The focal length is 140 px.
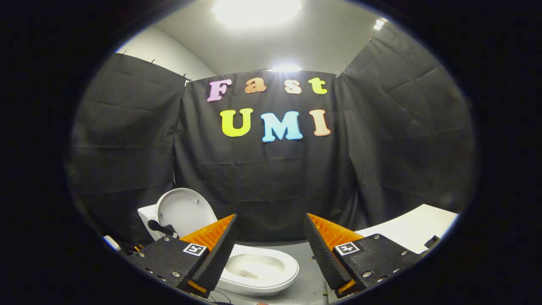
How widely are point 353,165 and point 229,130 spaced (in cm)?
108.4

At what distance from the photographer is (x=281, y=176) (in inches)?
42.76

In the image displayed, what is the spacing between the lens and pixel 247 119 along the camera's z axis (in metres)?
1.183

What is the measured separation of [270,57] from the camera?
2.124 m

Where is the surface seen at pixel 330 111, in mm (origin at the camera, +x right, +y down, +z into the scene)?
(532, -517, 1192)

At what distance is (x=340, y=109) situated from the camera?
116.1 centimetres

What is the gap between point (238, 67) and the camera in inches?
96.60

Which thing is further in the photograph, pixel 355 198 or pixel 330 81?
pixel 330 81

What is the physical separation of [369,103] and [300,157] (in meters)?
0.752

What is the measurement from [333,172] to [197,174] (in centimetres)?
117.2

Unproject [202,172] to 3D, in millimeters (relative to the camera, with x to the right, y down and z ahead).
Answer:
(-621, 143, 1076)

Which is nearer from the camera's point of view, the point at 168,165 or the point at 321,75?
the point at 168,165

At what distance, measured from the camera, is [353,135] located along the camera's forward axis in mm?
987

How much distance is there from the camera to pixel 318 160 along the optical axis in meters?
1.111

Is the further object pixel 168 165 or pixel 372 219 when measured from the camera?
pixel 168 165

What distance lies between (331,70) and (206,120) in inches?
66.77

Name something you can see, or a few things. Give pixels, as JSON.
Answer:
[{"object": "cistern", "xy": [146, 217]}, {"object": "white tabletop", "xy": [417, 229]}, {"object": "white bowl", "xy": [258, 267]}]

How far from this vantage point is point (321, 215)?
41.33 inches
